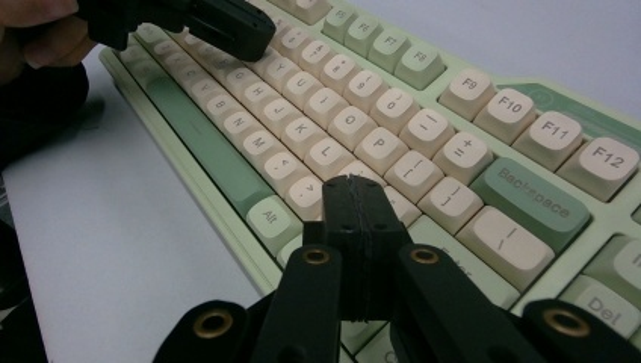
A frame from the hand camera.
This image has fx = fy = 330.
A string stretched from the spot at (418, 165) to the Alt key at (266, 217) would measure 6.6 cm.
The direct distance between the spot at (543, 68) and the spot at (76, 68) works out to 28.9 cm.
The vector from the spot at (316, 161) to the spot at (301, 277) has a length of 8.6 cm.
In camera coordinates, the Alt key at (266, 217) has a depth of 13.7 cm.
